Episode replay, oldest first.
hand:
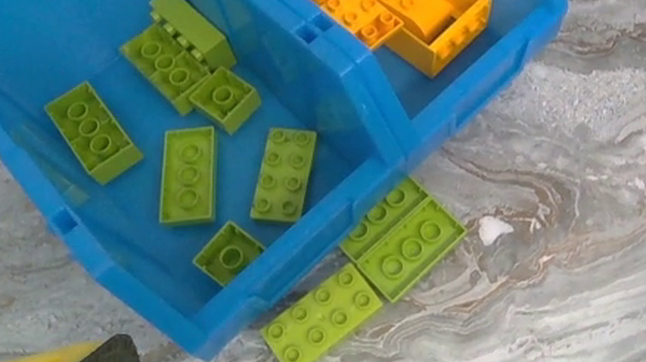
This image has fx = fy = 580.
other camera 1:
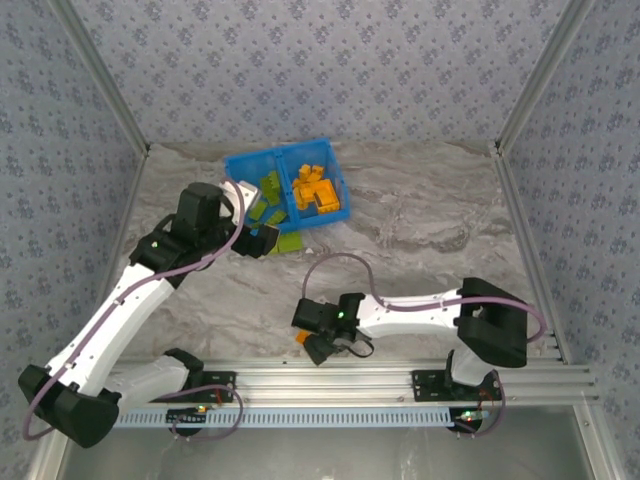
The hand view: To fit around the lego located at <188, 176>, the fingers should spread 36 millimeters.
